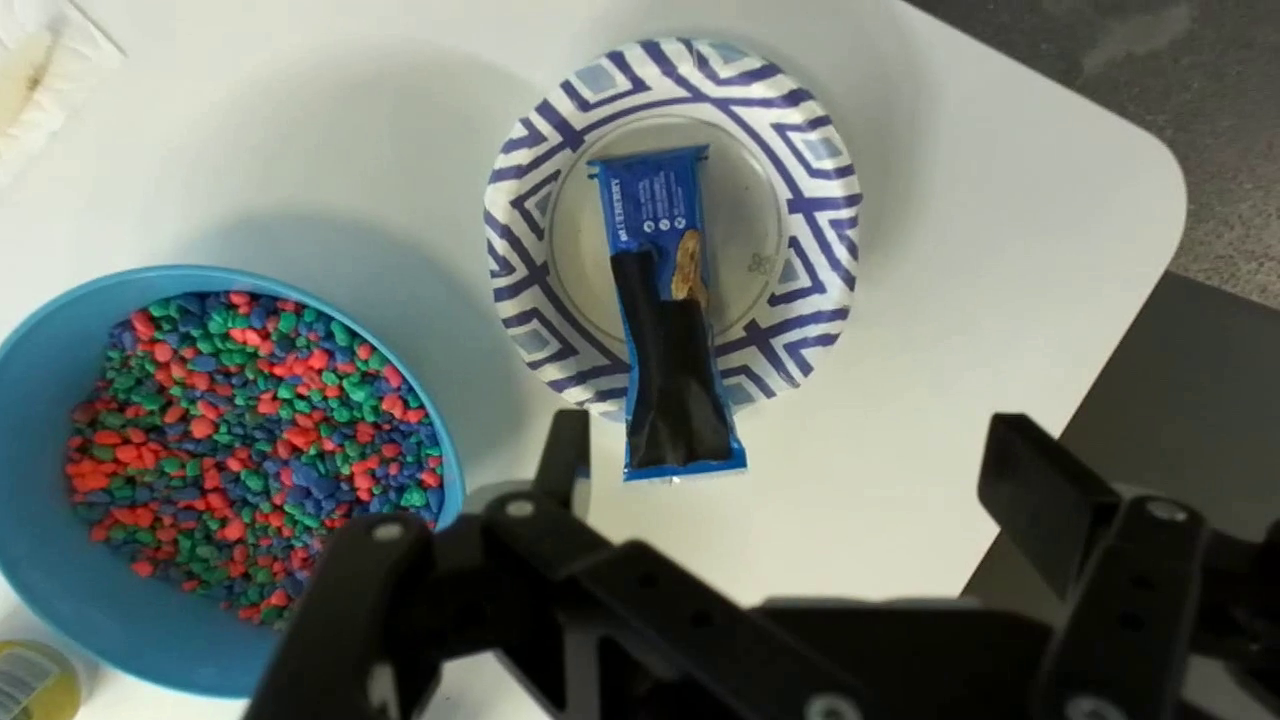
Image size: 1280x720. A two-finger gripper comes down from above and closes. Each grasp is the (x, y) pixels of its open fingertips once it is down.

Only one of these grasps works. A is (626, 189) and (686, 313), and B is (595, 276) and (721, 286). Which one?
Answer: B

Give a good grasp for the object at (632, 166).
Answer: [[586, 301], [734, 214]]

